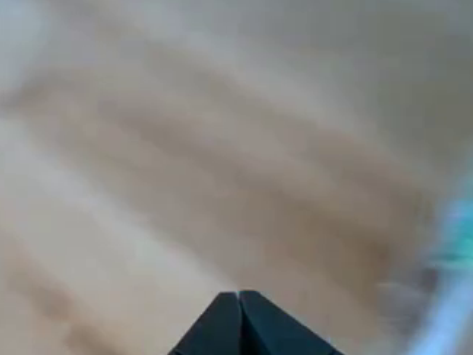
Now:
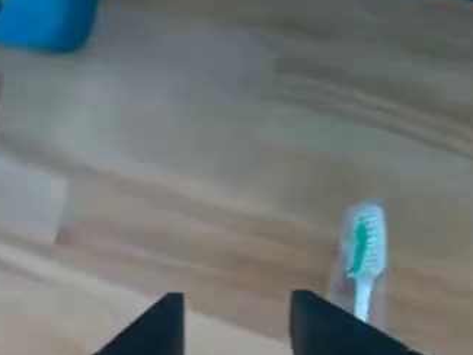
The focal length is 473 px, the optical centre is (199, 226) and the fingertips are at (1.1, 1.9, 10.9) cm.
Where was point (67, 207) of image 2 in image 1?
[42, 53]
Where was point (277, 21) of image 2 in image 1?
out of view
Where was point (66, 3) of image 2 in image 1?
out of view
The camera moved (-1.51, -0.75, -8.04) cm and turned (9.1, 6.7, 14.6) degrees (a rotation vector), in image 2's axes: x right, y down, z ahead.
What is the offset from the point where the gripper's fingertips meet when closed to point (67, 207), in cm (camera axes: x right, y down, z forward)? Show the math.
In image 1: (42, 53)
Lens distortion: small
With the camera's turn undone = (42, 53) rotated by (-9.1, -6.7, -14.6) degrees = (-45, 179)
Shift in x = -45 - 67 = -112 px
Pixels from centre = -45 - 199 = -244 px
Depth = (focal length * move right - pixels from centre * move ahead) / shift = (473 * (-1.51) - (-244) * (-8.04)) / (-112) = (-714.23 - 1961.76) / (-112) = -2675.99 / (-112) = 23.9 cm
Right of the camera = (x - centre x) * depth / focal length = (67 - 199) * 23.9 / 473 = -6.7 cm
Down from the camera = (y - centre y) * depth / focal length = (207 - 226) * 23.9 / 473 = -1.0 cm
From the fingertips = (right, down, depth) - fingertips = (-6.7, -1.0, 23.9) - (1.1, 1.9, 10.9) = (-7.8, -2.9, 13.0) cm
Between the fingers? no
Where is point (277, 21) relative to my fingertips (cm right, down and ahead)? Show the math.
In image 1: out of view, so can't triangulate
Depth by eye: about 20.2 cm
Right of the camera = (x - centre x) * depth / focal length = (277 - 199) * 20.2 / 473 = 3.3 cm
Down from the camera = (y - centre y) * depth / focal length = (21 - 226) * 20.2 / 473 = -8.8 cm
From the fingertips = (right, down, depth) - fingertips = (3.3, -8.8, 20.2) - (1.1, 1.9, 10.9) = (2.2, -10.7, 9.3) cm
Between the fingers? no
